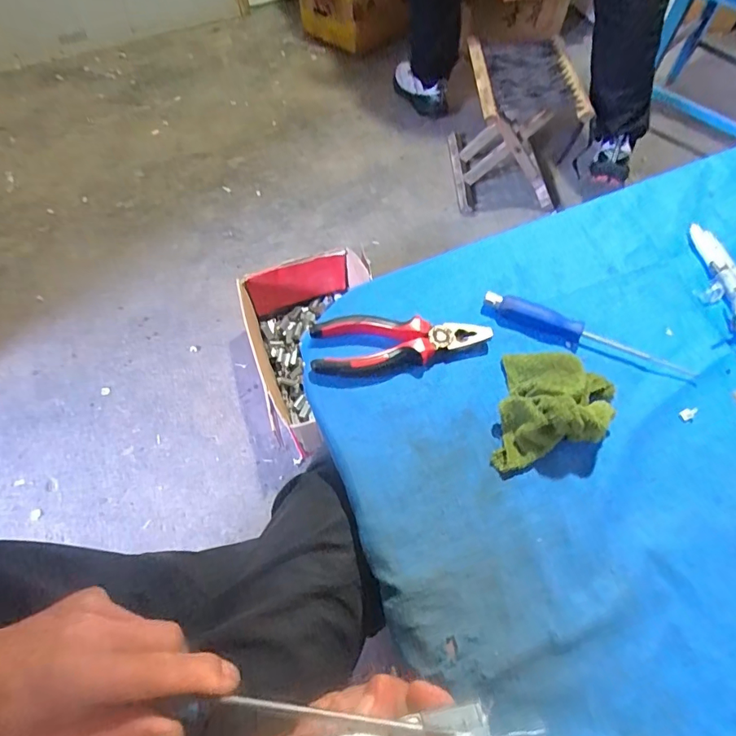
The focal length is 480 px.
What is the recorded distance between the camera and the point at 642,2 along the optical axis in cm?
106.5

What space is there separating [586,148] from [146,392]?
1.25m

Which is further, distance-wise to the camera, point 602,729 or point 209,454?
point 209,454

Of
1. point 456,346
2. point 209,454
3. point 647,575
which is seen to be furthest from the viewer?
point 209,454

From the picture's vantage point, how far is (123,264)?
1293mm

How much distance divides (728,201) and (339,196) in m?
1.06

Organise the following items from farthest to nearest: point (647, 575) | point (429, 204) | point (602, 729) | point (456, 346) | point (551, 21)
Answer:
point (551, 21) → point (429, 204) → point (456, 346) → point (647, 575) → point (602, 729)

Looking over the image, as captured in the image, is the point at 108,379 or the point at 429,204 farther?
the point at 429,204

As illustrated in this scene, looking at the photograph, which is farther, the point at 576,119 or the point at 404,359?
the point at 576,119

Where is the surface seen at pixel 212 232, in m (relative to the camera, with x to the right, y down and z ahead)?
(-0.453, -0.394, 1.398)

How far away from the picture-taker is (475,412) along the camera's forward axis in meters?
0.41

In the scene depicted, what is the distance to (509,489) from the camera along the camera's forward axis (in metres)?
0.38

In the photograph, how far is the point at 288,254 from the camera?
1.32 m

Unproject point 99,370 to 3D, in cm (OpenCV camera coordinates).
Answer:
(-62.9, 0.6, 113.0)

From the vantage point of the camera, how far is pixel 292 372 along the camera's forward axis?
1102 mm

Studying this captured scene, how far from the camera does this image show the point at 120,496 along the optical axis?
3.326 feet

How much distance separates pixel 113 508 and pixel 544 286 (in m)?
0.96

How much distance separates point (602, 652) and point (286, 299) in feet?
3.12

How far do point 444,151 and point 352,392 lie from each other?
1331mm

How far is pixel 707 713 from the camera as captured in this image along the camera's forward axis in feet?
1.01

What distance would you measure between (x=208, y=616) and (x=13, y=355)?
106.8cm

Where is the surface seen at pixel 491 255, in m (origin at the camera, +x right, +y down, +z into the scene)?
(0.126, -0.115, 0.491)

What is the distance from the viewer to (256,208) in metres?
1.36
